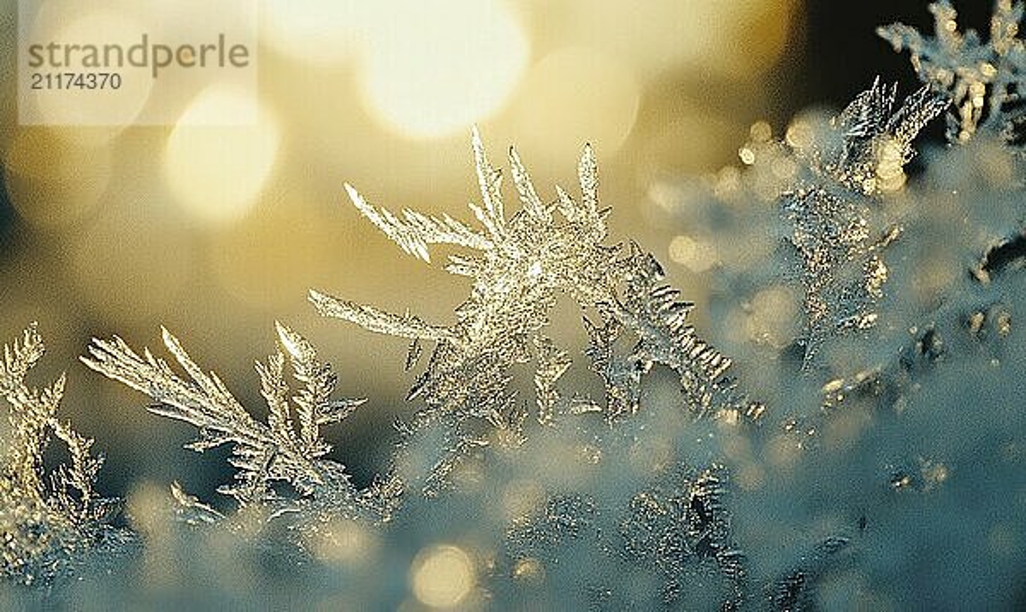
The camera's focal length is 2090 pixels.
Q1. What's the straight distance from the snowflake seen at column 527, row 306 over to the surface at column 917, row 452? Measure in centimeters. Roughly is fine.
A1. around 1cm

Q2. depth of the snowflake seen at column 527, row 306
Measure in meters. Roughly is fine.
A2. around 0.05m

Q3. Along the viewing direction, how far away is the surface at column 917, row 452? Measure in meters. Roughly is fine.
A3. around 0.05m

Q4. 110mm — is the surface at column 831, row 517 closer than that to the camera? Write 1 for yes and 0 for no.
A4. 1

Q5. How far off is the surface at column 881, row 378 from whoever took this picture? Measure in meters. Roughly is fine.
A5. around 0.05m

